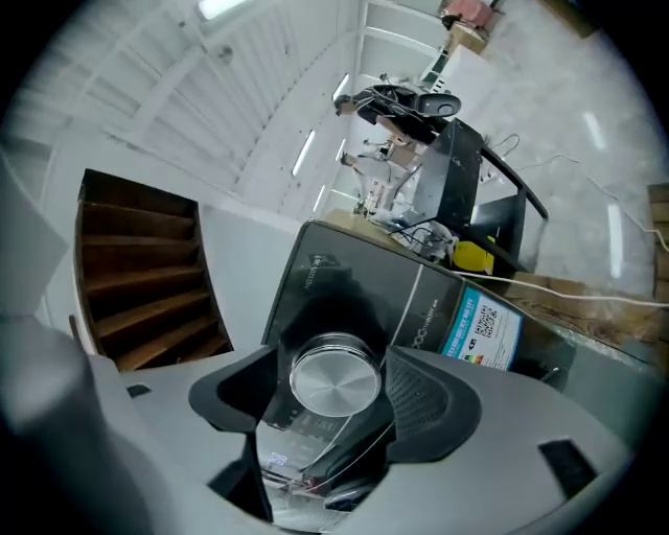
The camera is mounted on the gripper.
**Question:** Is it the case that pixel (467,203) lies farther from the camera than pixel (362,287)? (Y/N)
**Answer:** Y

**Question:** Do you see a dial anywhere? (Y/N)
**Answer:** Y

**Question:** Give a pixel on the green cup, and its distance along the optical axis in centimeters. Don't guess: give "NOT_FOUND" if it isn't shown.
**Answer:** NOT_FOUND

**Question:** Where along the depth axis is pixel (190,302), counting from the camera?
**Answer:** around 114.5 cm

